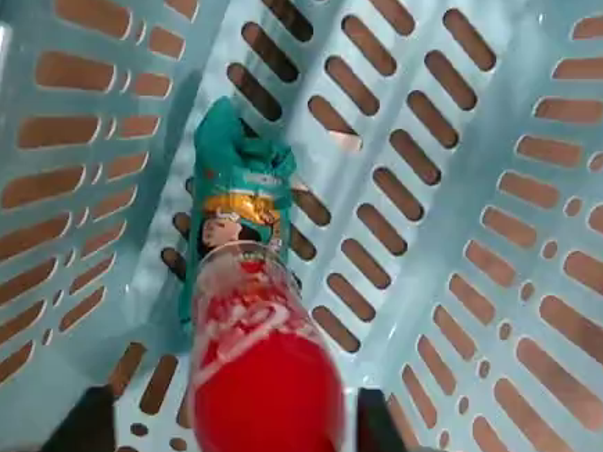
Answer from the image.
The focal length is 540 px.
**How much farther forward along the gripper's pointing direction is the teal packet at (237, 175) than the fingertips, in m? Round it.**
0.10m.

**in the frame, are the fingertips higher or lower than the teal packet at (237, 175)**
Lower.

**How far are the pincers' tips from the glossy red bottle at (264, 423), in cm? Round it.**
3cm.

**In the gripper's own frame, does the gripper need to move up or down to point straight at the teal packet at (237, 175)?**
Up.

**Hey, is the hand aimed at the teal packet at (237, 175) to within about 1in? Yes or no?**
No.

